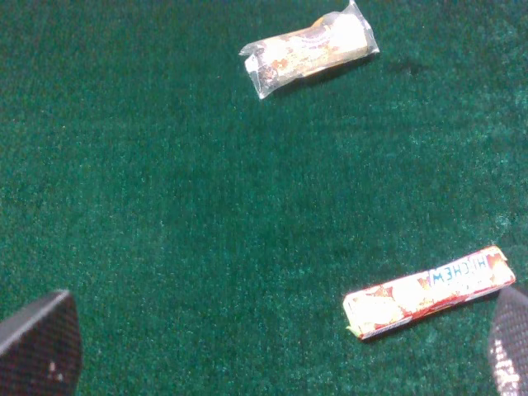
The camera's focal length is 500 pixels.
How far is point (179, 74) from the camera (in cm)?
47.6
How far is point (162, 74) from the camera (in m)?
0.475
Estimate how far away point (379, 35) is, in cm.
51.3
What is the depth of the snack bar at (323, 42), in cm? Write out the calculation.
Actual span ≈ 13.2 cm
Opposite edges: (249, 74), (369, 24)
Apparent span = sqrt((369 - 249)^2 + (74 - 24)^2) = 130 px
Depth = focal length * actual span / apparent span = 500 * 13.2 / 130 = 50.8 cm
